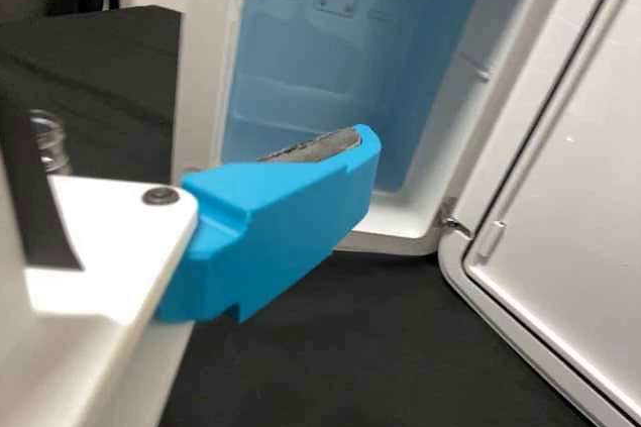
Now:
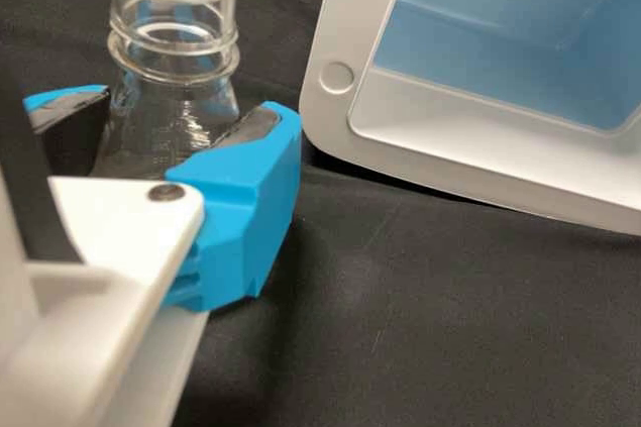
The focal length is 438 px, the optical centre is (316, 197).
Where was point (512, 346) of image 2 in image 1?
[316, 332]
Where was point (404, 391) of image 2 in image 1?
[238, 367]
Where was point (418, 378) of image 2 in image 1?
[248, 358]
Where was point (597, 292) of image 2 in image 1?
[382, 294]
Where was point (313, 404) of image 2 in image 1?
[175, 382]
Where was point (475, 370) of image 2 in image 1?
[288, 349]
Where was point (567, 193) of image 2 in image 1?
[359, 234]
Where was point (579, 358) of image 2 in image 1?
[362, 333]
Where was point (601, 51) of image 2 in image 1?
[389, 141]
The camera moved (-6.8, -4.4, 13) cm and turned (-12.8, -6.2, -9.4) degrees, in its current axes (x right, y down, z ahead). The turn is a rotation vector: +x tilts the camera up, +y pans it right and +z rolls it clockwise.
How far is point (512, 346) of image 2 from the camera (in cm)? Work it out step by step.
In image 1: (316, 332)
Lens distortion: small
Corrected for the turn = (316, 332) rotated by (12.8, 6.2, 9.4) degrees = (349, 233)
Shift in x = 349 - 512 = -163 px
Pixels from centre = 349 - 316 = 33 px
Depth = (focal length · move right - pixels from centre · move ahead) / shift = (438 · (-6.8) - 33 · 13) / (-163) = (-2978.4 - 429) / (-163) = -3407.4 / (-163) = 20.9 cm
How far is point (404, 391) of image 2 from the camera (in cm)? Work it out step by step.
In image 1: (238, 367)
Lens distortion: small
Corrected for the turn = (238, 367) rotated by (12.8, 6.2, 9.4) degrees = (272, 250)
Shift in y = 250 - 391 = -141 px
Pixels from centre = 250 - 197 = 53 px
Depth = (focal length · move down - pixels from centre · move ahead) / shift = (438 · (-4.4) - 53 · 13) / (-141) = (-1927.2 - 689) / (-141) = -2616.2 / (-141) = 18.6 cm
